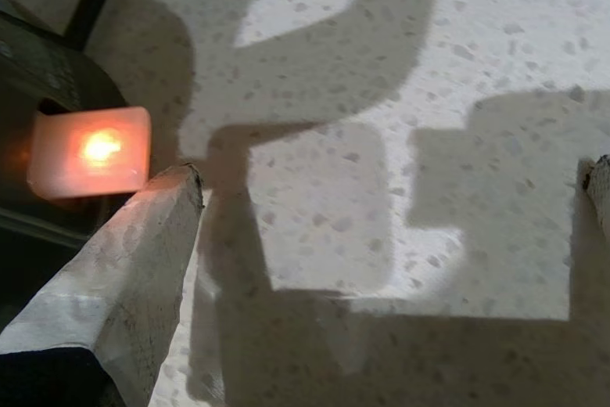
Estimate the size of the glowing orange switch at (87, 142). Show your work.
Actual size ≈ 1.8 cm
Edges: (86, 111), (91, 196)
Size in the image = √((91 − 86)² + (196 − 111)²) = 85 px
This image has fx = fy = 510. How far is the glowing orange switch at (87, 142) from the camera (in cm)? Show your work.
Depth = focal length × actual size / size in the image = 510 × 1.8 / 85 = 10.8 cm
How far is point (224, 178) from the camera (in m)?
0.148
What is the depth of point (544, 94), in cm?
13.9
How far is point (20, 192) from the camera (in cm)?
9.9
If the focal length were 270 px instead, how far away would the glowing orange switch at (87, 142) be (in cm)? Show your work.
Depth = focal length × actual size / size in the image = 270 × 1.8 / 85 = 5.7 cm
